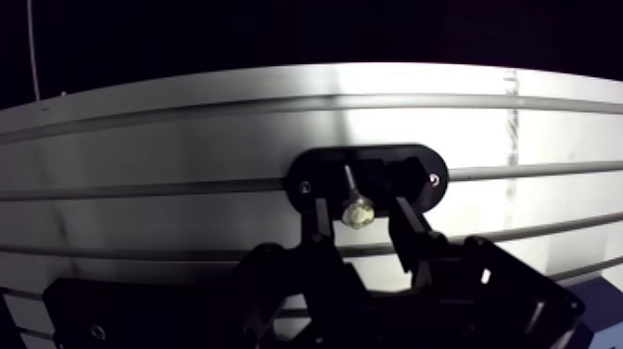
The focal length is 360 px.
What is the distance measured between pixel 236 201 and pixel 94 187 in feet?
0.364

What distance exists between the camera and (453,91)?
212mm

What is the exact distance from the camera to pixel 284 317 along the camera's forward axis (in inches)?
10.04

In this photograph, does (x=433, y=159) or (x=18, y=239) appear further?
(x=18, y=239)

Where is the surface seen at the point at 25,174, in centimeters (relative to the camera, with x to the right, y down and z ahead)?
(-22.3, -0.3, 22.8)

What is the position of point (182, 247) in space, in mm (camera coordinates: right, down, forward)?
(-82, 49, 240)

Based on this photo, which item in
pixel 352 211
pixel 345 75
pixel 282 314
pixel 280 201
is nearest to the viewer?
pixel 352 211

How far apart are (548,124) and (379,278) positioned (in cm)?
17.2

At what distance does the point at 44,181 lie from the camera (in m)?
0.229

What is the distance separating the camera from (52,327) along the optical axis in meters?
0.267

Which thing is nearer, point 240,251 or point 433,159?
point 433,159

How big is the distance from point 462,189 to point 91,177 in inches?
10.38

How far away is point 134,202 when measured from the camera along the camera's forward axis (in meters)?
0.232

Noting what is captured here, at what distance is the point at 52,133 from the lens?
0.222 meters

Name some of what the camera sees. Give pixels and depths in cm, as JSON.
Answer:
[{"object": "small black oval holder", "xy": [423, 169], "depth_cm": 21.0}]

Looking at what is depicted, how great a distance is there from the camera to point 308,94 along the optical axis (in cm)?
21.3

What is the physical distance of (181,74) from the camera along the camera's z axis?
0.211m

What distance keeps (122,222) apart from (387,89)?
20.5cm
